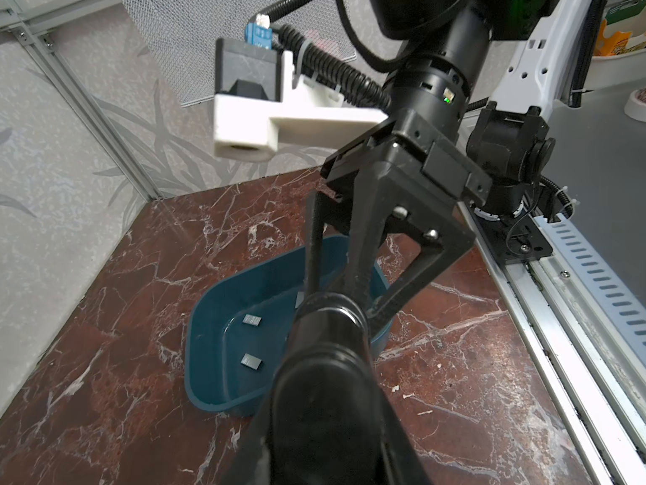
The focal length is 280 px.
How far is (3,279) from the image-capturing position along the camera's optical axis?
0.478 meters

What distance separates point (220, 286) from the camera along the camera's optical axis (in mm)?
395

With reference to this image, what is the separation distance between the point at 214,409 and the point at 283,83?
281mm

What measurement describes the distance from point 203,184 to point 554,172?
0.796 meters

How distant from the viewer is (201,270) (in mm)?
522

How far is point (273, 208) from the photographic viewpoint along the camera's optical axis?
0.595 m

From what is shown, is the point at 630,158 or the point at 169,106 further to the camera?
the point at 169,106

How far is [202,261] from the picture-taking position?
1.763 feet

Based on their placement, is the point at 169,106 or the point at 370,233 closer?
the point at 370,233

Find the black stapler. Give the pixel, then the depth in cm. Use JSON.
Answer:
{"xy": [318, 383], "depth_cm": 6.8}

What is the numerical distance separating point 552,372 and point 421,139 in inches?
11.92

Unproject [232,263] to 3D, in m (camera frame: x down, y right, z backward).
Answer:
(0.035, -0.163, -0.515)

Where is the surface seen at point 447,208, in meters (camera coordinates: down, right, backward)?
(-0.016, 0.062, -0.139)

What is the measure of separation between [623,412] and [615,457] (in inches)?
1.62

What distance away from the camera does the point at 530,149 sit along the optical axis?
319mm

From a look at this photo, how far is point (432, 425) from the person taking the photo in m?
0.285

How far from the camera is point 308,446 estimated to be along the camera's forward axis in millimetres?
67

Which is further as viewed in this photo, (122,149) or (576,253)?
(122,149)
